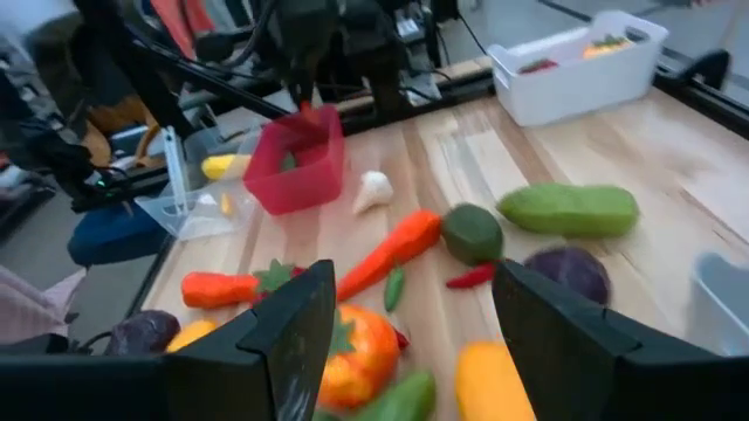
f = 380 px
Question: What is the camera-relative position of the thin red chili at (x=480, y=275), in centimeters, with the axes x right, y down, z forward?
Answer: [9.3, 5.9, 35.7]

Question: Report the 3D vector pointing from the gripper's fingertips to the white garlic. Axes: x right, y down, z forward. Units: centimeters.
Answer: [-1.7, -4.8, 36.7]

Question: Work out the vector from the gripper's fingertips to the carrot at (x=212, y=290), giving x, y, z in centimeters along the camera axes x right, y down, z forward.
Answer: [-19.5, 6.7, 30.4]

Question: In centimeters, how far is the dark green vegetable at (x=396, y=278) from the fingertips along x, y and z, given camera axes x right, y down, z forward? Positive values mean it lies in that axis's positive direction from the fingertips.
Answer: [0.4, 4.9, 27.8]

